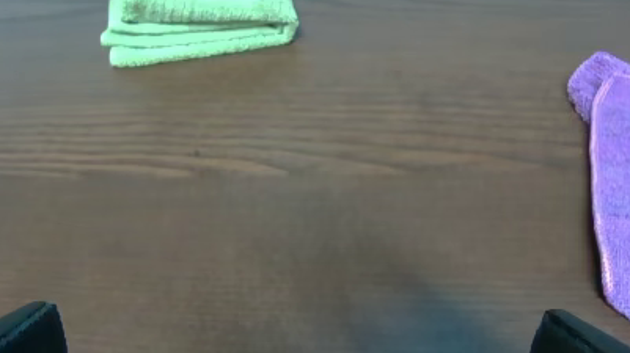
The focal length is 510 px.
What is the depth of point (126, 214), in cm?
30.9
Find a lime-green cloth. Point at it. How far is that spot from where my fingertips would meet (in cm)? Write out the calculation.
Where the fingertips would meet: at (287, 333), depth ≈ 9.5 cm
Lime-green cloth: at (214, 13), depth ≈ 41.9 cm
Forward = object depth - fingertip depth = 41.9 - 9.5 = 32.4 cm
Right of the fingertips ≈ -6.3 cm
Down from the fingertips ≈ -14.8 cm
Total distance = √(forward² + right² + down²) = √(32.4² + (-6.3)² + (-14.8)²) = 36.2 cm
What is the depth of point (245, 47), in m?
0.437
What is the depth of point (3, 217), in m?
0.313
